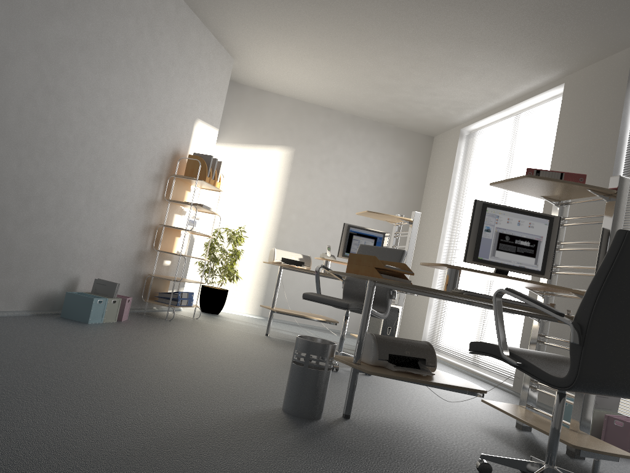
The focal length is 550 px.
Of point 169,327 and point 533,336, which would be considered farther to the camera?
point 169,327

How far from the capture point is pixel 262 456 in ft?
6.52

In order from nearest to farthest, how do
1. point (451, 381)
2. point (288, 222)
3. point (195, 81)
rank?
point (451, 381)
point (195, 81)
point (288, 222)

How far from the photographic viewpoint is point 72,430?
1858mm

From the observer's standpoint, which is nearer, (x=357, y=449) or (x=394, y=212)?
(x=357, y=449)

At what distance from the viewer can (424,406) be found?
3530 millimetres

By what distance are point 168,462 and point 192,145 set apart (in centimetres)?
450

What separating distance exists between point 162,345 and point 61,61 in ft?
6.90

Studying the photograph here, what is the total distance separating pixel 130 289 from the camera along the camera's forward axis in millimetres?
5162

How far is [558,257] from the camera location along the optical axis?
347cm

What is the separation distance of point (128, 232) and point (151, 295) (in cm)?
77

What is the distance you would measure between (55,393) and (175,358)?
4.03 ft

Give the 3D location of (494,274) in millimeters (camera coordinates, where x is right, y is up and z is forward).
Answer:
(974, -206, 2964)

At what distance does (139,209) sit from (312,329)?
2958mm

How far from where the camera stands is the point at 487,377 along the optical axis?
535cm

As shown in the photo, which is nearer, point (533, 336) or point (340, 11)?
point (533, 336)

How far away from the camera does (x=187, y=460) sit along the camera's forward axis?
1.80 m

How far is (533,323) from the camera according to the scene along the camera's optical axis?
11.4ft

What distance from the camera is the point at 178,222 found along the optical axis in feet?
19.1

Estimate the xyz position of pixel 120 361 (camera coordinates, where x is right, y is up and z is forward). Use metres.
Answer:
(-1.09, -0.70, 3.05)

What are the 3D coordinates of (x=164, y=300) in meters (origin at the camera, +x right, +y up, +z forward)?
(-1.48, -0.63, 5.36)

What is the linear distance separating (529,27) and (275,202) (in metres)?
3.88

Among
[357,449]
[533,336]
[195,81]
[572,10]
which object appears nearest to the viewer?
[357,449]
